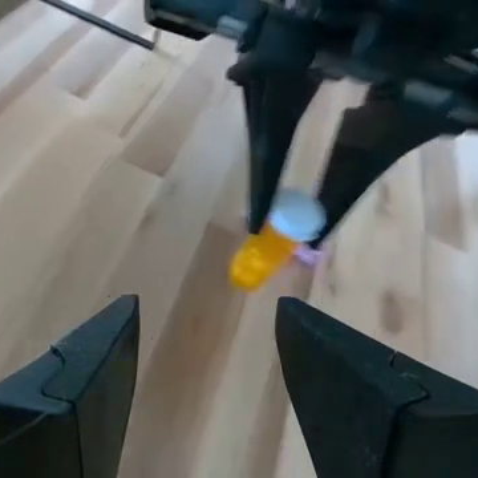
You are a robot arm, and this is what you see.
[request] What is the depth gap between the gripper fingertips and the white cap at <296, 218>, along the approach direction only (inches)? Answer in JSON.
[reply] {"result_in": 4.0}
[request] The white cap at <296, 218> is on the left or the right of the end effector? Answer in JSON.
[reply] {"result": "right"}
